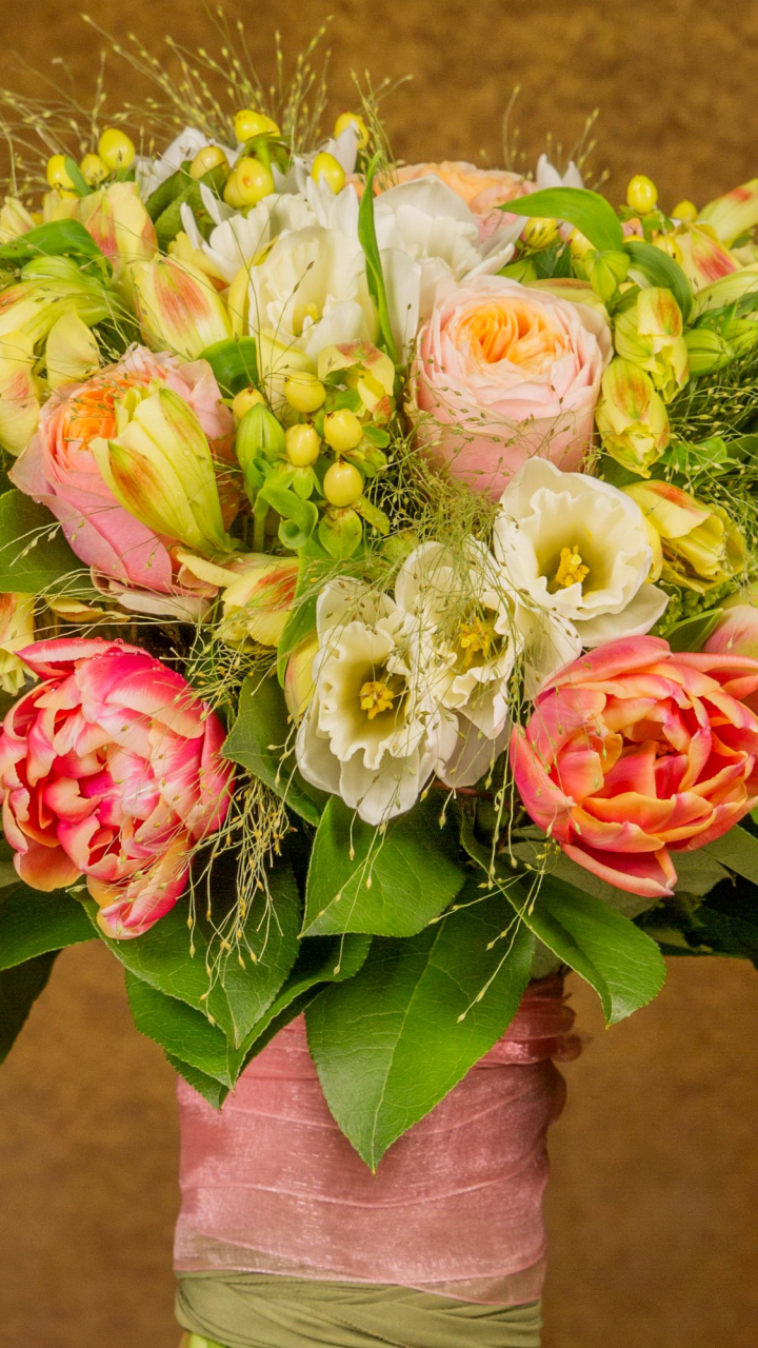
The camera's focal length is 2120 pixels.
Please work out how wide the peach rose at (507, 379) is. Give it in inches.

1.9 in

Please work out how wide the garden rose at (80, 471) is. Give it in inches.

2.0 in

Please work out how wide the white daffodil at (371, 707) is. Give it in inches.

1.3 in

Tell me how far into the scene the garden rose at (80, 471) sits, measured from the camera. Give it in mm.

495 mm

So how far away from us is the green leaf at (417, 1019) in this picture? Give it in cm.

51.1 cm

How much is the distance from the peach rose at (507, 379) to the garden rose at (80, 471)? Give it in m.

0.103 m

